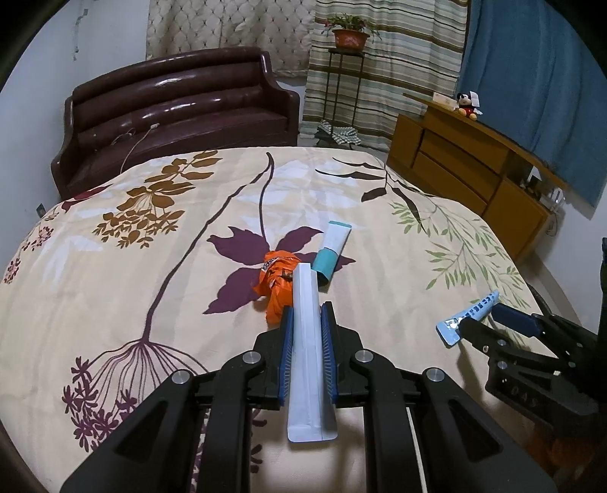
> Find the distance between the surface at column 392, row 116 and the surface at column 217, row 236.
Approx. 220.1 cm.
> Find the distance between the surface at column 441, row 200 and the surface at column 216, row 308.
Approx. 35.4 cm.
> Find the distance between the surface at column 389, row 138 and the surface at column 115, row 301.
Approx. 234.7 cm.
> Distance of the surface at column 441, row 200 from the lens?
Approx. 32.6 cm.
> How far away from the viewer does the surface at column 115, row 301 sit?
Approx. 14.7 cm.
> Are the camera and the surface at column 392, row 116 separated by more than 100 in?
No.
